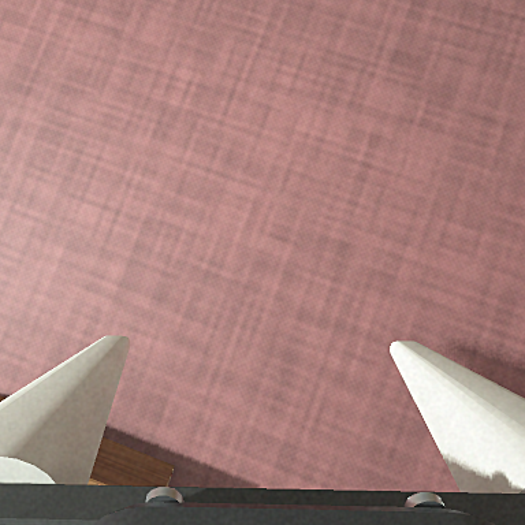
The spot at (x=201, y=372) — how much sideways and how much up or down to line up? 2.1 cm left and 7.8 cm down
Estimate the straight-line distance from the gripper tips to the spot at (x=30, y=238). Roughly 17.2 cm
